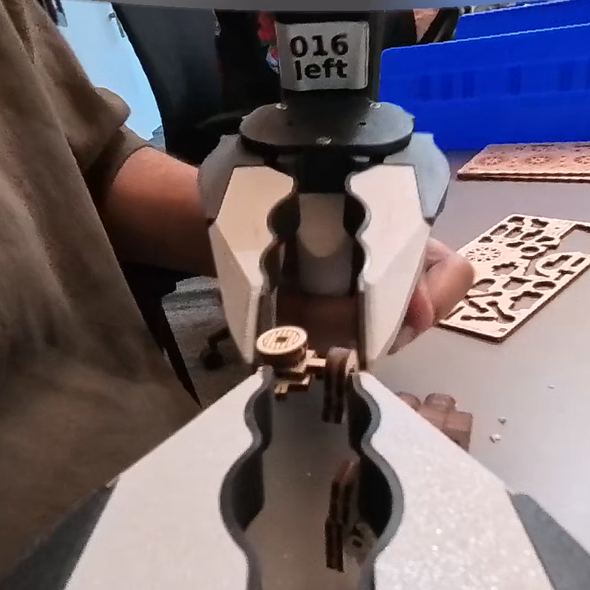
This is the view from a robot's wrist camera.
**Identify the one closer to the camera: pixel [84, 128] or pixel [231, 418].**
pixel [231, 418]

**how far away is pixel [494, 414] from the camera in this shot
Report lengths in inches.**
around 10.6 in

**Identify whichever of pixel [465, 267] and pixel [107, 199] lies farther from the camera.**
pixel [107, 199]

